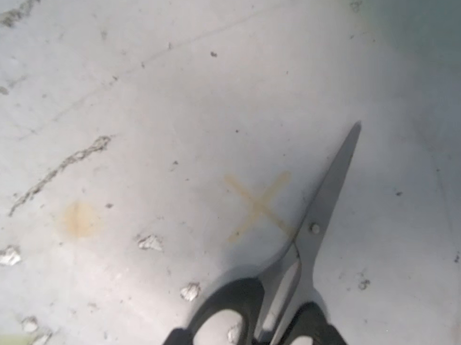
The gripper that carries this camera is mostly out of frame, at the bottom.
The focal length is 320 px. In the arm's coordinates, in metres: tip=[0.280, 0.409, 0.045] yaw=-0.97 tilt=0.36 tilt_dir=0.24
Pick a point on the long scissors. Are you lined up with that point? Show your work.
Long scissors: pixel (247, 296)
Spot straight below the gripper: (236, 288)
Error right in the image ≈ 0.004 m
Error up in the image ≈ -0.003 m
Image right, in the arm's axes = (cos(yaw), sin(yaw)) = (cos(-0.97), sin(-0.97)) = (0.565, -0.825)
Image up, in the arm's axes = (-sin(yaw), cos(yaw)) = (0.825, 0.565)
Move = error right × image right + error up × image up = 0.004 × (0.565, -0.825) + (-0.003) × (0.825, 0.565) = (0.000, -0.005) m
New position = tip + move = (0.280, 0.409) + (0.000, -0.005) = (0.280, 0.404) m
Length of the move = √(0.000² + (-0.005)²) = 0.005 m
Lined up (within 0.02 m)? 0.005 < 0.02, so yes
